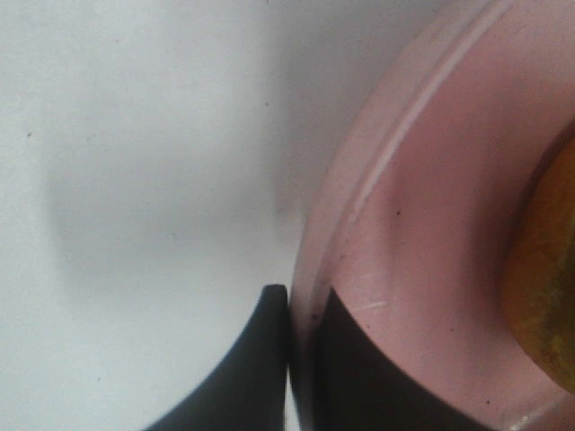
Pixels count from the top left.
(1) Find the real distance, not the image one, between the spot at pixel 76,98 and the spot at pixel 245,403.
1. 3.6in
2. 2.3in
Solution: 1
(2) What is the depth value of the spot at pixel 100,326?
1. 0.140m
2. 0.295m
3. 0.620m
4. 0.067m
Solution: 1
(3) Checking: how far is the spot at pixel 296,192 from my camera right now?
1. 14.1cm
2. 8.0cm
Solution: 1
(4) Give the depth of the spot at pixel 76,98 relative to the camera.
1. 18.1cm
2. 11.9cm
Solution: 2
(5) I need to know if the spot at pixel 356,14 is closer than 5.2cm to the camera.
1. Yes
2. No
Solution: 2
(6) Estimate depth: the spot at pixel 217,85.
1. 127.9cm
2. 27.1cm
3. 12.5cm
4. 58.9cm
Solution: 3
